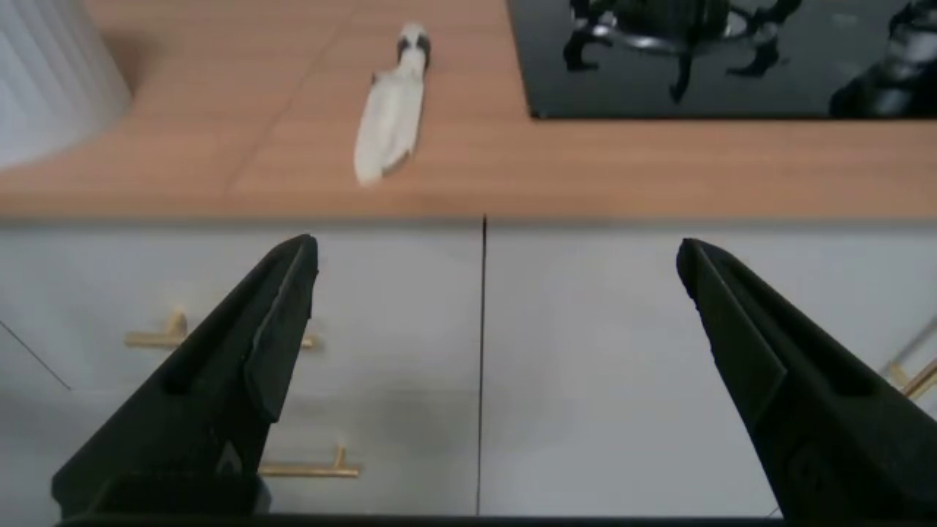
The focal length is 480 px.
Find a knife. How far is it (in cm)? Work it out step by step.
Pixel: (393, 120)
Edges: (367, 99), (420, 110)
Apparent span = √((420 - 367)² + (110 - 99)²) = 54 px
Physical span ≈ 3.8 cm
Distance from the camera = focal length · physical span / apparent span = 480 · 3.8 / 54 = 33.8 cm
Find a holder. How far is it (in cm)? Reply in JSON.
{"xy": [43, 73], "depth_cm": 31.2}
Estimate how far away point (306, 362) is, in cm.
43.6
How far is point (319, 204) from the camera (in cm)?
28.0
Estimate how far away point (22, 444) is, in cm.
58.9
